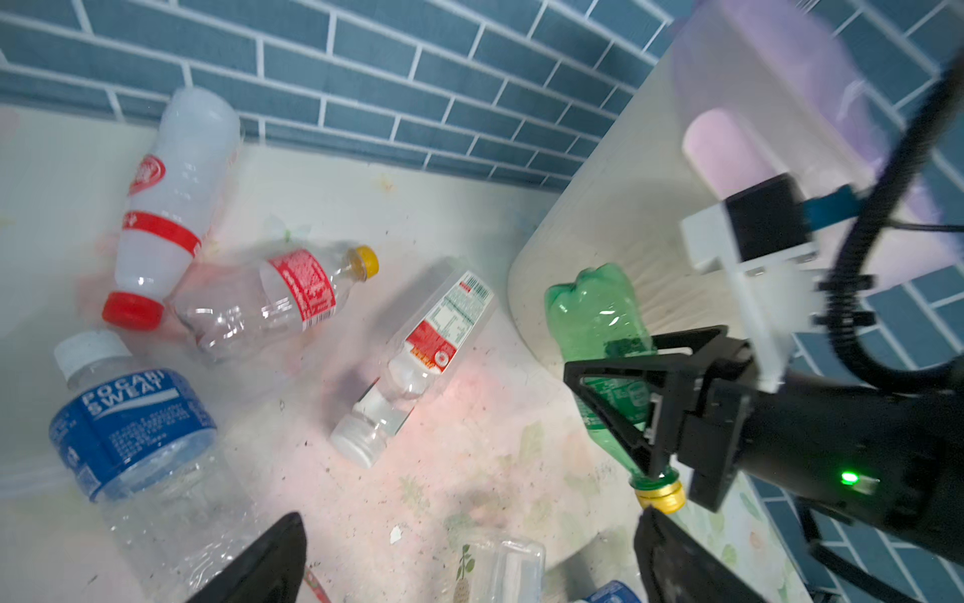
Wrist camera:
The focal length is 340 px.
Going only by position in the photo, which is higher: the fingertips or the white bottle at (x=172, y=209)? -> The white bottle at (x=172, y=209)
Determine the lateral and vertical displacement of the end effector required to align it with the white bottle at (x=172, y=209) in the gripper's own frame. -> 23.0 centimeters left and 4.4 centimeters up
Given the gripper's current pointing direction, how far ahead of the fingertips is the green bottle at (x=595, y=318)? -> 14.0 centimeters
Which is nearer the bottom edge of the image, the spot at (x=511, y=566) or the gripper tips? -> The spot at (x=511, y=566)
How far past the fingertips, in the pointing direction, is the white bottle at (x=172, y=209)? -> 20.7 centimeters
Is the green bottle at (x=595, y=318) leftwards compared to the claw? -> No
